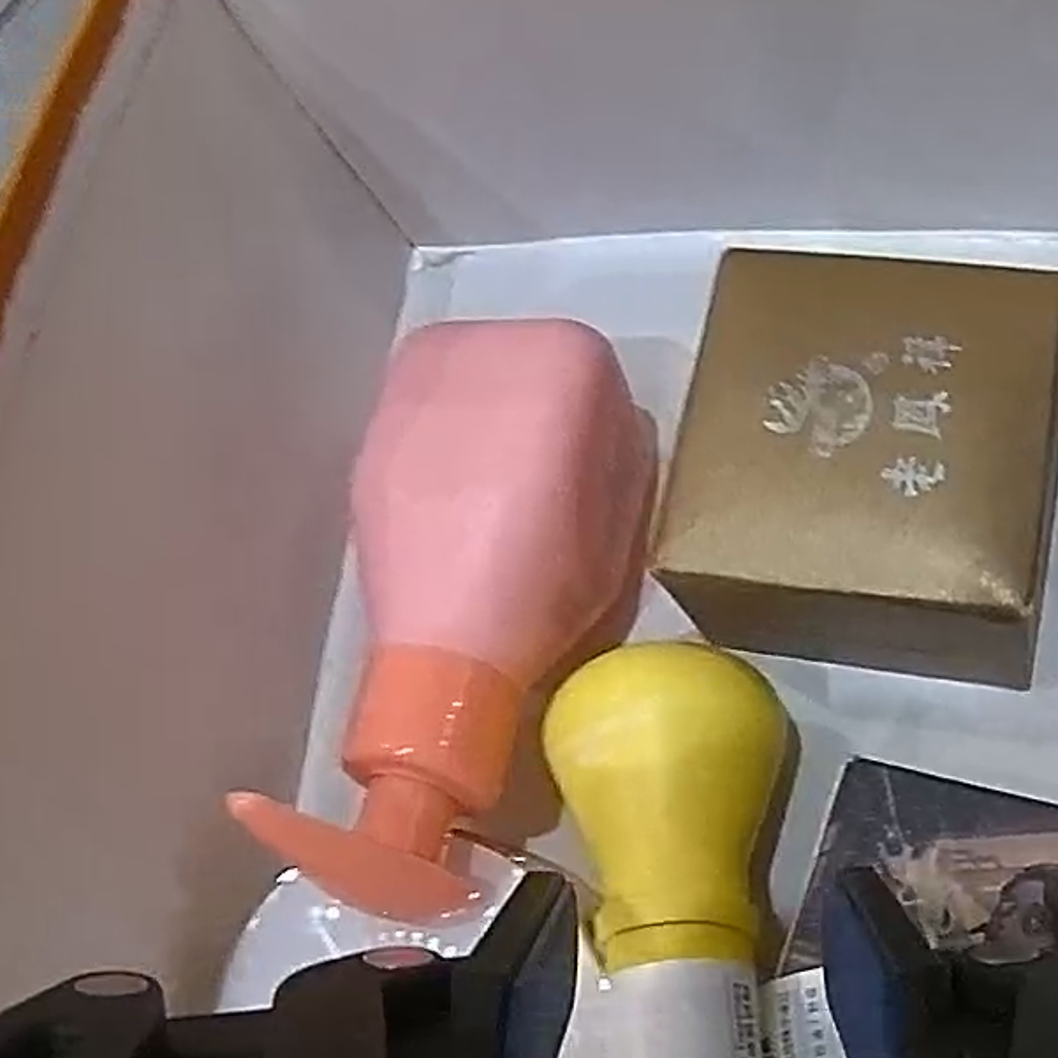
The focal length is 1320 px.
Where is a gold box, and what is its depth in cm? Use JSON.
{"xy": [870, 455], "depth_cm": 19.4}
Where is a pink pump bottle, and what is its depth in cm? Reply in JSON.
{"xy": [500, 507], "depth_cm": 20.7}
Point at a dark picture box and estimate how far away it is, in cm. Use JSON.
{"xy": [1046, 877], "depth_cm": 18.9}
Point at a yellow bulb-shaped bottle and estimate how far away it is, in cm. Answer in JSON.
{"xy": [668, 754], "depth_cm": 19.8}
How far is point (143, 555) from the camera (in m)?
0.200
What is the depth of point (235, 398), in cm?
22.1
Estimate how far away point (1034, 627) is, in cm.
19.3
